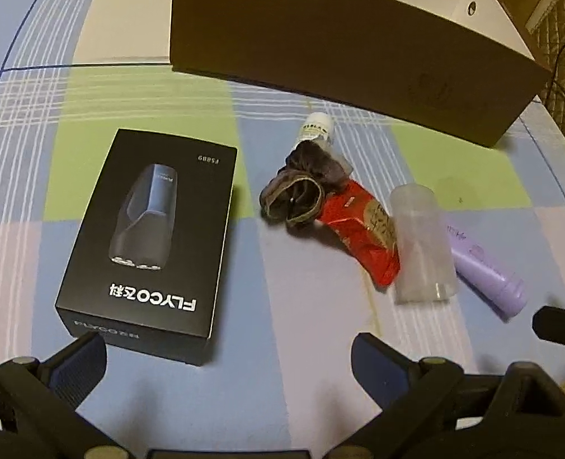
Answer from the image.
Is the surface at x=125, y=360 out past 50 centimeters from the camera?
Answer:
No
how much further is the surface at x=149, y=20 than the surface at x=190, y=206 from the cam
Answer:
~15.5 centimeters
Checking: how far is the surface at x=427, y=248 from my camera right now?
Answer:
~27.1 centimeters
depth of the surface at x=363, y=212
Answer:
~27.4 centimeters
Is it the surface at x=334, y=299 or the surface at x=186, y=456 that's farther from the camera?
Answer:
The surface at x=334, y=299
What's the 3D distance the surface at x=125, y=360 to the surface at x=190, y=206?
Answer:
~9.7 centimeters
